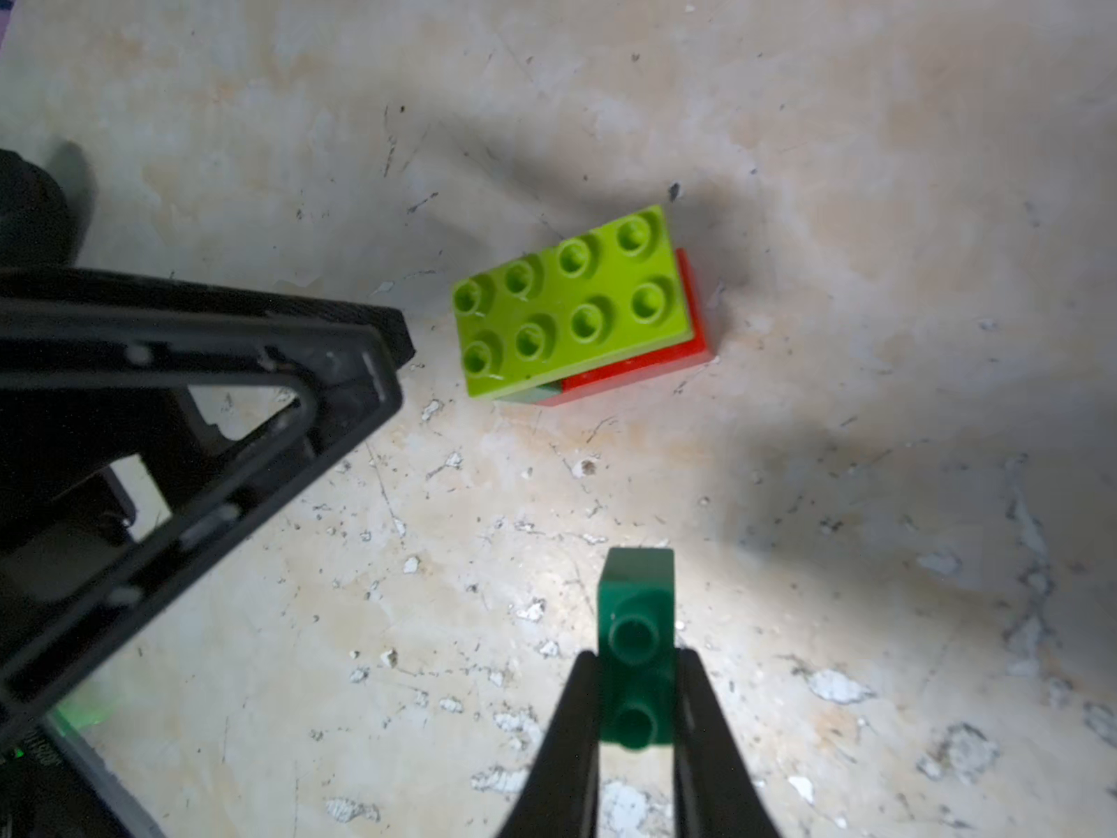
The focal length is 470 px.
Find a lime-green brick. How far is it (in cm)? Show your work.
Position in the image: (577, 306)
Endpoints: (459, 338), (678, 270)
Size in pixels = sqrt((678 - 459)**2 + (338 - 270)**2) = 229 px
Actual size ~ 6.0 cm
Distance = focal length * actual size / size in pixels = 470 * 6.0 / 229 = 12.3 cm
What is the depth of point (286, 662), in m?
0.205
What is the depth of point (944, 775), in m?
0.132
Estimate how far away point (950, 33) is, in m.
0.141
